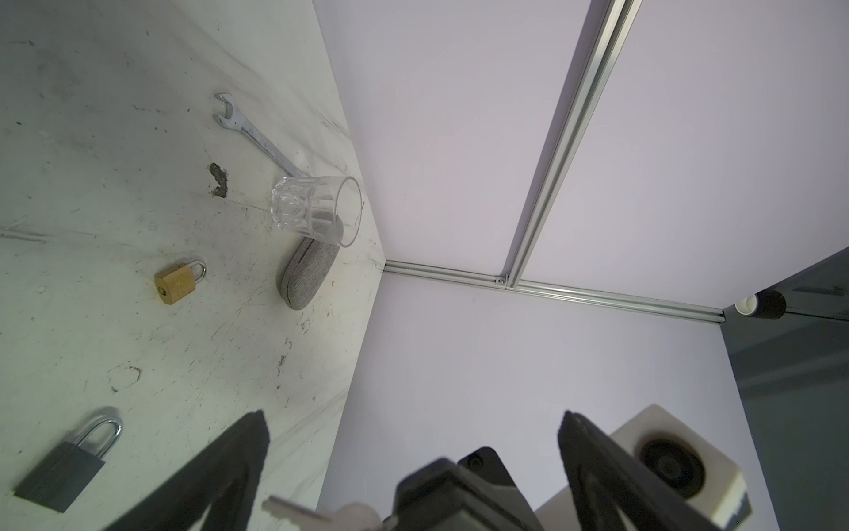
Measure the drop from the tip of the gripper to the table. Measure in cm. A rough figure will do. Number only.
23
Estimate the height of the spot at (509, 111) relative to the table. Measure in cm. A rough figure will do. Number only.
28
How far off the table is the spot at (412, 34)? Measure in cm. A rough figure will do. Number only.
13
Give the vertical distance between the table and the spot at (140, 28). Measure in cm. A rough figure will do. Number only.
0
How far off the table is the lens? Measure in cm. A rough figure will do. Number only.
24
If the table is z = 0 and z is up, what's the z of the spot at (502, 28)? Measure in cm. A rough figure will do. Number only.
25
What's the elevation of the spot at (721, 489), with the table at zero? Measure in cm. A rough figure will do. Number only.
34
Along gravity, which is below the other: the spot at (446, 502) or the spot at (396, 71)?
spot at (396, 71)
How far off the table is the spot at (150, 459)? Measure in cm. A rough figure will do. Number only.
0
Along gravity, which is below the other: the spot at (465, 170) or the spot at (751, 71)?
spot at (465, 170)
